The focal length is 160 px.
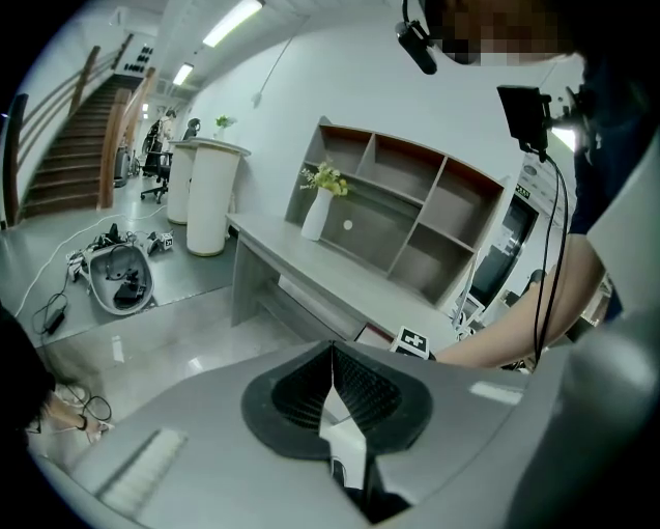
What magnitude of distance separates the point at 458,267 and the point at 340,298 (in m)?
0.526

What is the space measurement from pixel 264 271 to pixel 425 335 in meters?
0.830

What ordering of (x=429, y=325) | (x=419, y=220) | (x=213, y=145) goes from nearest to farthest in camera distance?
(x=429, y=325)
(x=419, y=220)
(x=213, y=145)

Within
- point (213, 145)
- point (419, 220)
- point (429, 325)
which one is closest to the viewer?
point (429, 325)

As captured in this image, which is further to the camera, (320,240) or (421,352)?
(320,240)

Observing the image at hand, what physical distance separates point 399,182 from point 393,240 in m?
0.271

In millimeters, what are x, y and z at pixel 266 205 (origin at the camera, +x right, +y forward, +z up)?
(-463, 1062, 430)

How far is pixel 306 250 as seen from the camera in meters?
0.570

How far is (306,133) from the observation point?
0.804 metres

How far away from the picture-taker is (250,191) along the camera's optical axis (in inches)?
44.56

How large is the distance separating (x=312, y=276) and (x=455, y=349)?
35.2cm

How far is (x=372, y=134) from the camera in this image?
0.526m

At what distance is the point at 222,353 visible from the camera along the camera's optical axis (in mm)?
718

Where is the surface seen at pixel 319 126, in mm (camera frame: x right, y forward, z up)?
(-52, 629, 691)

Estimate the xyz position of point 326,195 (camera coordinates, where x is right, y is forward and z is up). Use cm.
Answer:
(-1.3, 63.7, 29.6)

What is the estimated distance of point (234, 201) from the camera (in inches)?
49.31

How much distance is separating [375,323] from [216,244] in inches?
44.39

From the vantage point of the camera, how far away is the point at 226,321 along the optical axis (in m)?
0.905

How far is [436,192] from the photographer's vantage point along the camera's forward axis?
56.3 cm

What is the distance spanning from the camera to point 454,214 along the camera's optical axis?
0.546 metres

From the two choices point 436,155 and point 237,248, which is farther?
point 237,248

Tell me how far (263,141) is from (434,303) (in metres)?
1.539
